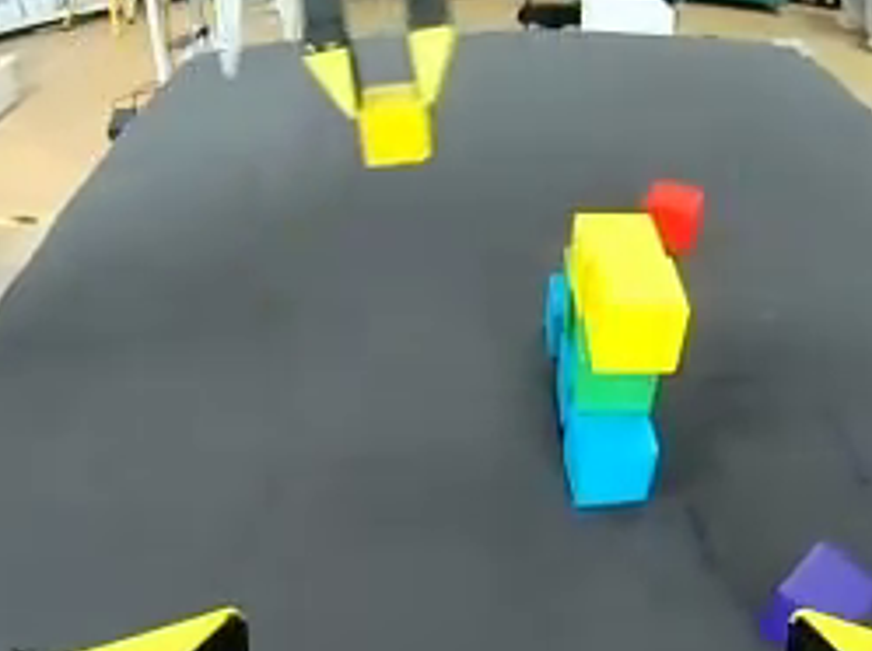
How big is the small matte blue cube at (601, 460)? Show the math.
Physical size ≈ 3.5 cm
Edges: (565, 460), (656, 460)
Apparent size = 656 - 565 = 91 px
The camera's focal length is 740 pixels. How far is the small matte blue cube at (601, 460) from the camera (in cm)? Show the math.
Distance from the camera = focal length · physical size / apparent size = 740 · 3.5 / 91 = 28.5 cm
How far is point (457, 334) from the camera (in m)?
0.36
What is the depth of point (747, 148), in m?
0.54
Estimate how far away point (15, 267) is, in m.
1.64
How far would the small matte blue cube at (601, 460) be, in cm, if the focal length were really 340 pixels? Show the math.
Distance from the camera = focal length · physical size / apparent size = 340 · 3.5 / 91 = 13.1 cm
